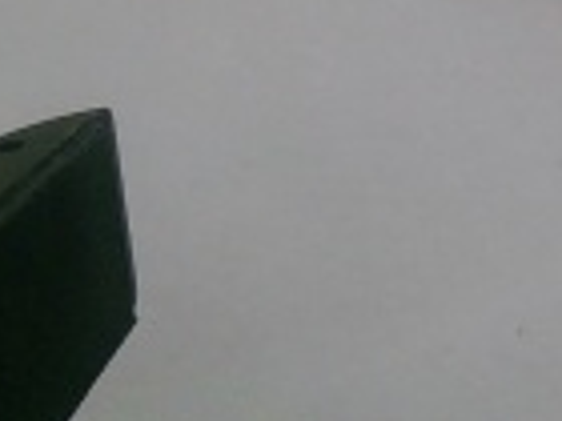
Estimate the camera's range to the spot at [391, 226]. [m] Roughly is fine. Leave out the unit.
0.19

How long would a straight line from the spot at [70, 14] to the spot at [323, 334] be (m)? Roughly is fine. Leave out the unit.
0.12

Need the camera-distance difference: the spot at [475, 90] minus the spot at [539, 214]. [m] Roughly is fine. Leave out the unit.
0.03

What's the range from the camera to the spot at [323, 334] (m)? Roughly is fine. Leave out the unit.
0.17

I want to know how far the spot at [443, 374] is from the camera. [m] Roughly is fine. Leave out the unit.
0.16

